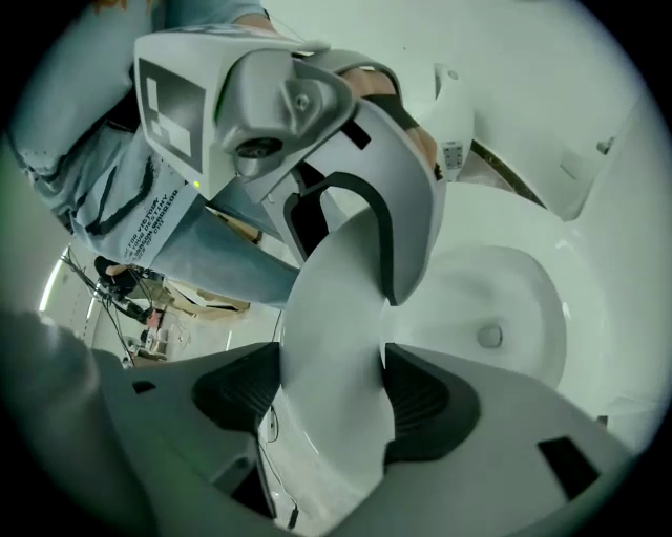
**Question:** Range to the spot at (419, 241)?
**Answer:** 3.4 in.

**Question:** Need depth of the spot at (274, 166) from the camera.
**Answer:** 3.7 in.

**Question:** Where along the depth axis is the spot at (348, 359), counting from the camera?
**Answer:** 2.4 in.

